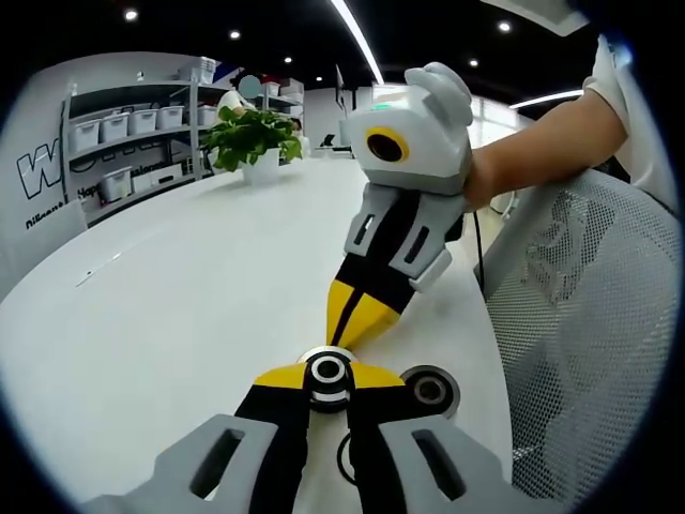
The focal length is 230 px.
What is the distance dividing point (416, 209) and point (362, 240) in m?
0.048

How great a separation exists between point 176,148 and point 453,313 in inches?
121.38

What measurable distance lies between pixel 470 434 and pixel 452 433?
0.086 m

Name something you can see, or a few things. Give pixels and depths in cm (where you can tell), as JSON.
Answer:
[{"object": "mesh chair", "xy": [578, 311]}, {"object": "wheel", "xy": [329, 373], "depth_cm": 13.0}]

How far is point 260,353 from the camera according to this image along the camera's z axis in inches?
6.02

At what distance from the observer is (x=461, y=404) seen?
11.2cm

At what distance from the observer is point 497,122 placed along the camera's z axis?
394.2 cm

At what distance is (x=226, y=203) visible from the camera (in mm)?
525

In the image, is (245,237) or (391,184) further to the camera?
(245,237)

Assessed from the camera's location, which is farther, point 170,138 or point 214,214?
point 170,138

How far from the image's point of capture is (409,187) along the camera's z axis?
14.8 cm

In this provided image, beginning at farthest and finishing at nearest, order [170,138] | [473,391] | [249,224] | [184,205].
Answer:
1. [170,138]
2. [184,205]
3. [249,224]
4. [473,391]

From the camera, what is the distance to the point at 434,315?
0.191m

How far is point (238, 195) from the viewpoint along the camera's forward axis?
1.976 feet

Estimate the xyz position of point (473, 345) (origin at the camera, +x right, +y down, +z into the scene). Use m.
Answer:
(0.113, 0.071, 0.156)

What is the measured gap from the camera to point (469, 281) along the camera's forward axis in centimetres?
23.7

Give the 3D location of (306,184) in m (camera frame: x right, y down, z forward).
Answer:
(-0.103, -0.246, 0.703)

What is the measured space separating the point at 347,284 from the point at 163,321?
183 millimetres
